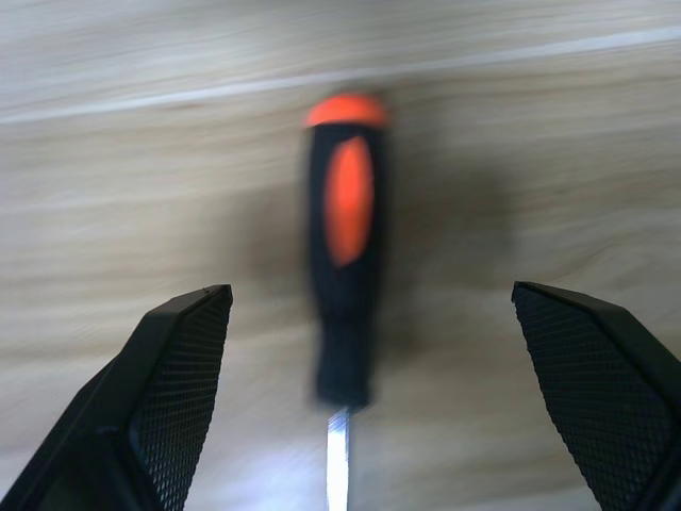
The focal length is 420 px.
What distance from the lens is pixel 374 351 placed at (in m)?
0.131

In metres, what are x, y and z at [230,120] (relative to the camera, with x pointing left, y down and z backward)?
(0.038, -0.047, -0.142)

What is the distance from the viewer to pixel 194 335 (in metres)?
0.079

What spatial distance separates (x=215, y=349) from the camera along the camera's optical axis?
0.305 ft

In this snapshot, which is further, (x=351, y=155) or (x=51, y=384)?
(x=51, y=384)

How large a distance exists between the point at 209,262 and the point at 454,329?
8.1 centimetres

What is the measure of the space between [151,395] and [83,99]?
0.130m

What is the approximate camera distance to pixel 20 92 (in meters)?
0.147

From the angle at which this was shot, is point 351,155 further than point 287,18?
No

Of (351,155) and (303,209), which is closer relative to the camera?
(351,155)

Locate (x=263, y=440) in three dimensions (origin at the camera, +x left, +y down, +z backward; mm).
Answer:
(24, 57, -132)

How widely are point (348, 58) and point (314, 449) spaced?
13.0cm

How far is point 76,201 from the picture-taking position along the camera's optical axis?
0.143m

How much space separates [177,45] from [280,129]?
49 mm

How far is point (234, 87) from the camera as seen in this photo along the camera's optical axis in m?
0.144

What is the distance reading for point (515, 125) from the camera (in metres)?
0.139

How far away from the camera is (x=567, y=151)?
0.139 m

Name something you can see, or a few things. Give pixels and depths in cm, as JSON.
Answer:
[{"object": "slim orange-and-black-handled screwdriver", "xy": [343, 289], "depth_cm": 11.8}]
